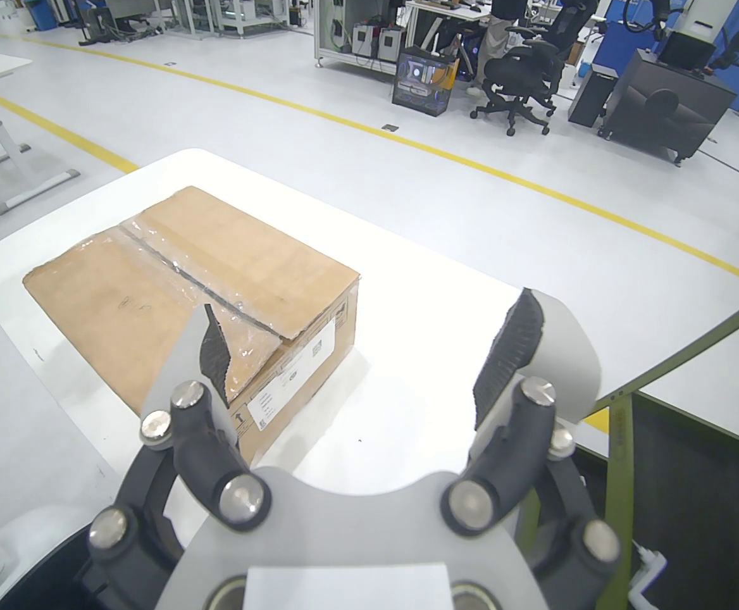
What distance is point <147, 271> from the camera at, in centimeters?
33.4 cm.

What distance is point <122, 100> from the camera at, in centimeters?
234.3 cm.

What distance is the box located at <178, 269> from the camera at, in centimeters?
34.1 cm.

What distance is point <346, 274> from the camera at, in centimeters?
35.1 cm.

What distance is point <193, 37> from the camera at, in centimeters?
362.8 cm.

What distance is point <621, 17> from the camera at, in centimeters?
282.1 cm.

